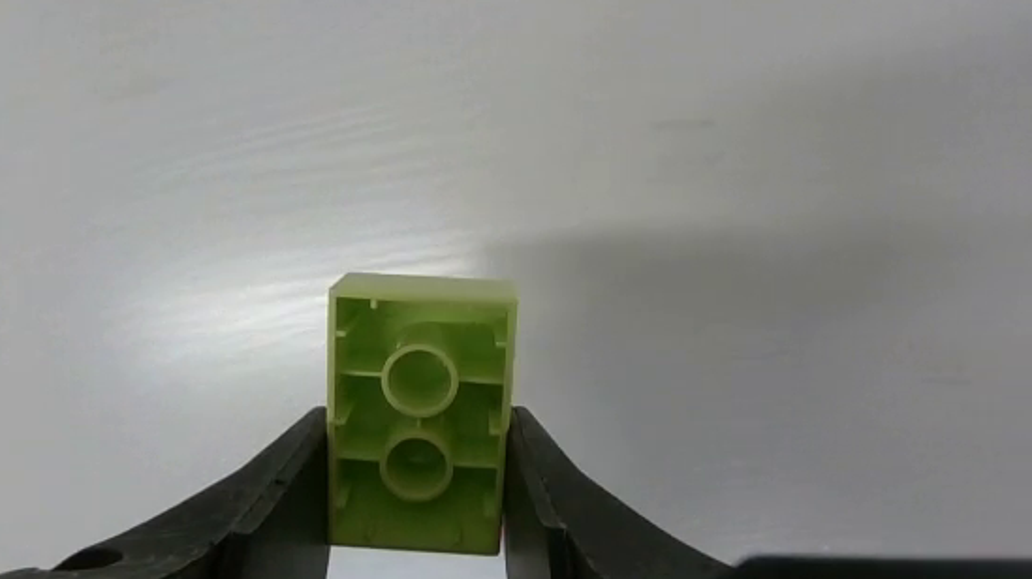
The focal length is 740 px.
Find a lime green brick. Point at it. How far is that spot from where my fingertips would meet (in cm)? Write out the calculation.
Where the fingertips would meet: at (418, 424), depth ≈ 14.9 cm
Lime green brick: at (420, 363), depth ≈ 12.6 cm
Forward = object depth − fingertip depth = 12.6 − 14.9 = -2.3 cm
Right of the fingertips ≈ 0.1 cm
Down from the fingertips ≈ -1.3 cm
Straight-line distance = √(forward² + right² + down²) = √((-2.3)² + 0.1² + (-1.3)²) = 2.6 cm
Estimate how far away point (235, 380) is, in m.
0.221
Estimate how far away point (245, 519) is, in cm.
8.8
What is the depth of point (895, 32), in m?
0.181
